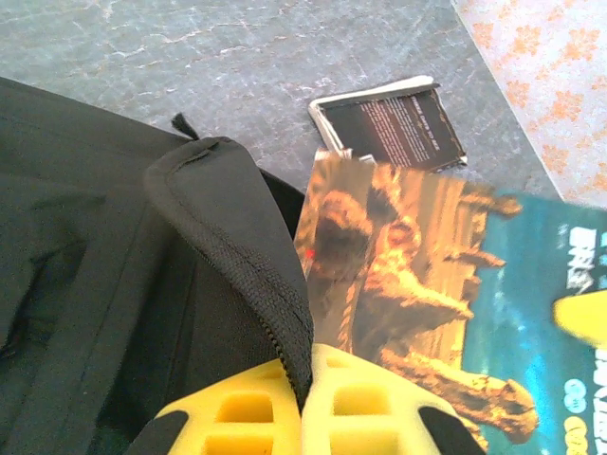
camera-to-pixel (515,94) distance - 709 mm
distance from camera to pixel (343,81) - 530 mm
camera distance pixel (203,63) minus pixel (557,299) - 253 mm
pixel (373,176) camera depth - 237 mm
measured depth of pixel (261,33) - 508 mm
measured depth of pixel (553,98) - 653 mm
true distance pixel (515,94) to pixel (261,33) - 508 mm
